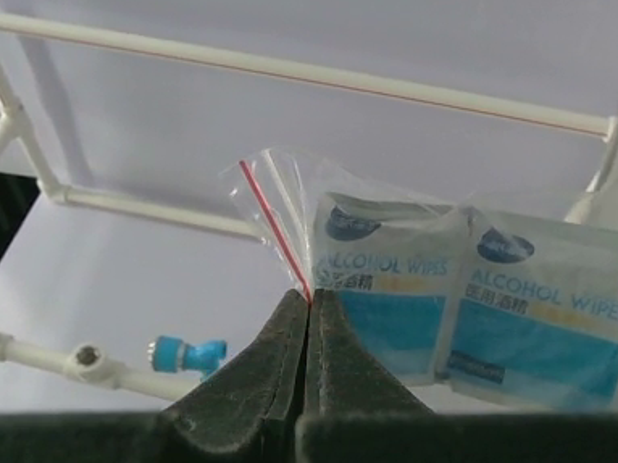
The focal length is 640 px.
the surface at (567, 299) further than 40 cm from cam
No.

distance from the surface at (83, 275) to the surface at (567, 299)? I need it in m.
About 1.025 m, straight-line.

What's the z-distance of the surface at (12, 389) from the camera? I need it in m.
Estimated at 0.969 m.

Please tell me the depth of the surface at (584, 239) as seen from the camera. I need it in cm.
I'd say 16.4 cm.

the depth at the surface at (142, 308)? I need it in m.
That's 1.048 m.

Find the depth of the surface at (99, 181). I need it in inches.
Looks like 45.2 in.

